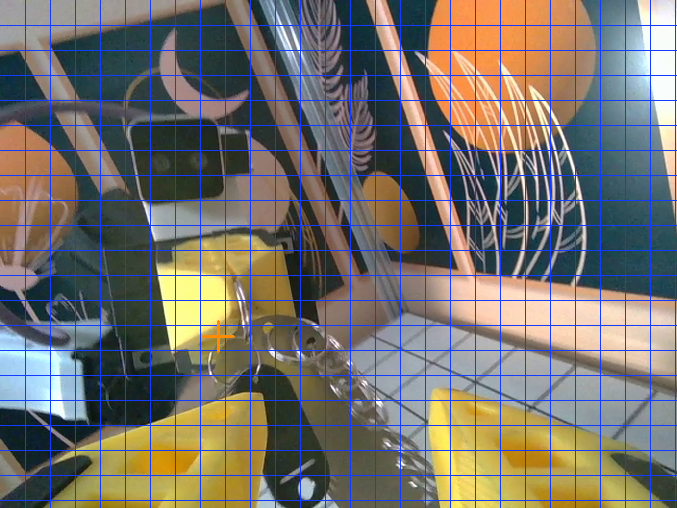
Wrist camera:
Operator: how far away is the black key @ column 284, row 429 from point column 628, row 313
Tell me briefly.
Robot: Just about 52.2 cm.
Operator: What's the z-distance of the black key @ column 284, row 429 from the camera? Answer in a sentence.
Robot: It's about 14.7 cm away.
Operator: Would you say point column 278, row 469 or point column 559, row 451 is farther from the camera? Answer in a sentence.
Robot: Point column 278, row 469 is further away.
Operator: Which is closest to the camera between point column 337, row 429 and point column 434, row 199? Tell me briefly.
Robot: Should be point column 337, row 429.
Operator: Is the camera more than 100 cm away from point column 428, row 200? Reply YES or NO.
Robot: NO
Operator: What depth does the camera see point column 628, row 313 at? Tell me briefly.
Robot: 50.9 cm.
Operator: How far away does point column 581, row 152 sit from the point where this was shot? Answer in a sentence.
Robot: It's about 46.7 cm away.
